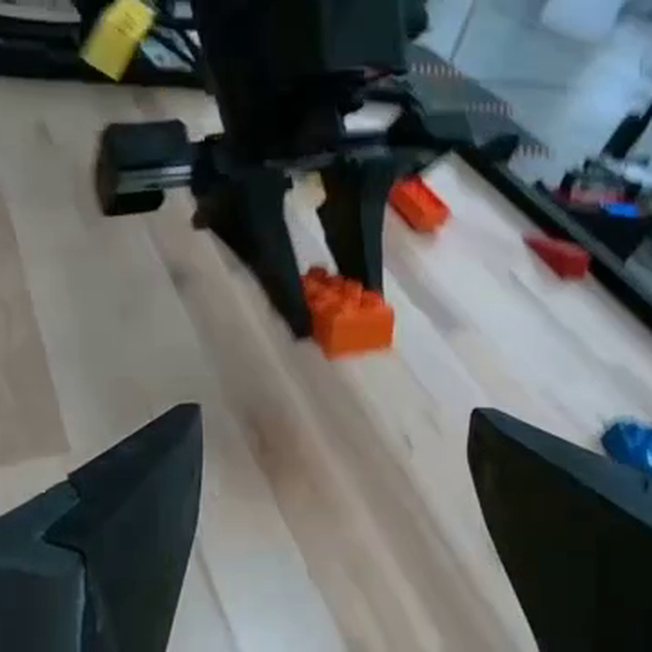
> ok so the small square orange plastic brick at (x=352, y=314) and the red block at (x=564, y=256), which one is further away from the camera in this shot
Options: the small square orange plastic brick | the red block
the red block
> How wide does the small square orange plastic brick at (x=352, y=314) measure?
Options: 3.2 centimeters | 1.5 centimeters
3.2 centimeters
